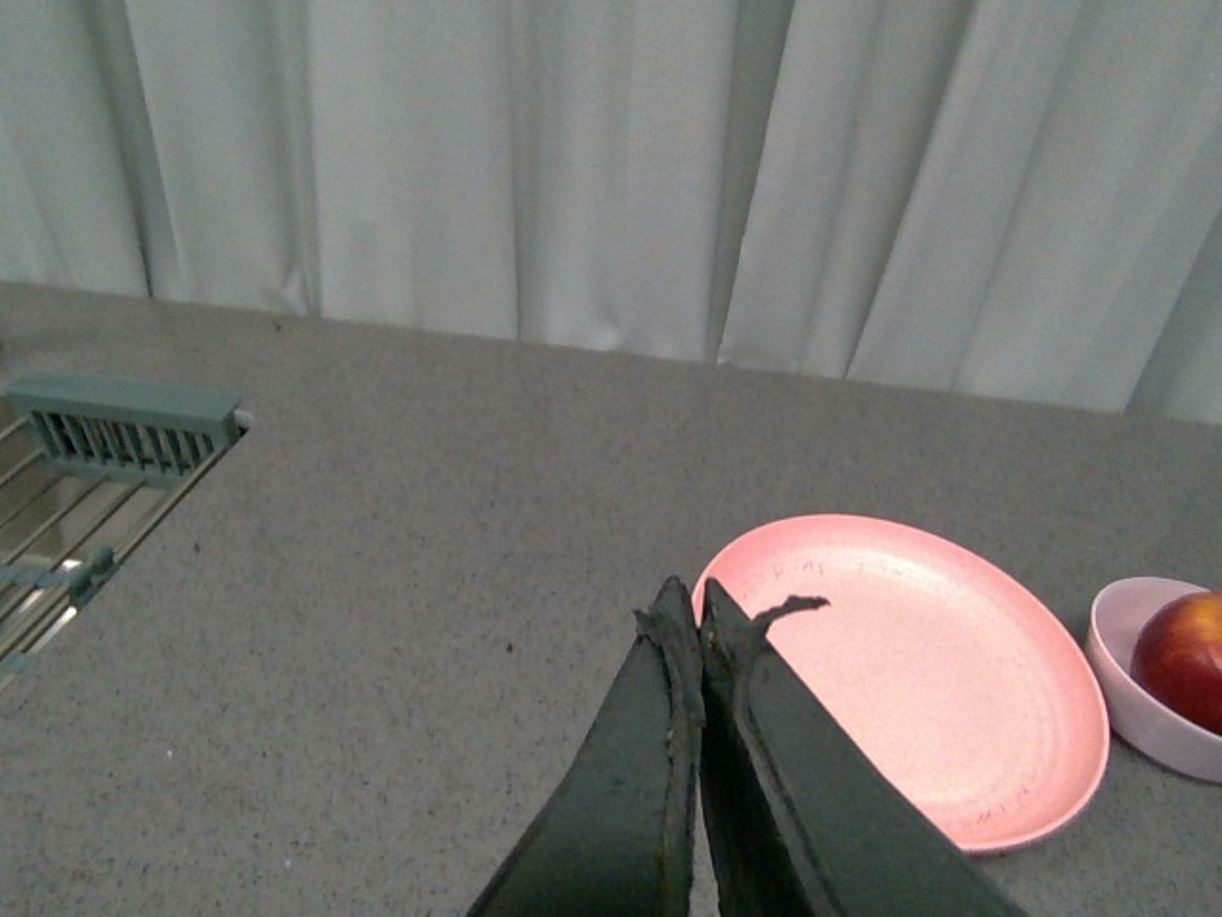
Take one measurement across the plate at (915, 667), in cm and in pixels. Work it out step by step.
Physical size ≈ 22.4 cm
Edge pixels: (770, 524), (1089, 801)
Size in pixels = √((1089 - 770)² + (801 - 524)²) = 422 px
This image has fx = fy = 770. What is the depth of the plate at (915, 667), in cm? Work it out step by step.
Distance = focal length × physical size / size in pixels = 770 × 22.4 / 422 = 40.9 cm
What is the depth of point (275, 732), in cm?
39.2
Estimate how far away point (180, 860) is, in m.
0.337
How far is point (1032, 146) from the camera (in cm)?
59.6
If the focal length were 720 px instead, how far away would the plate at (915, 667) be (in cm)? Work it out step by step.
Distance = focal length × physical size / size in pixels = 720 × 22.4 / 422 = 38.2 cm
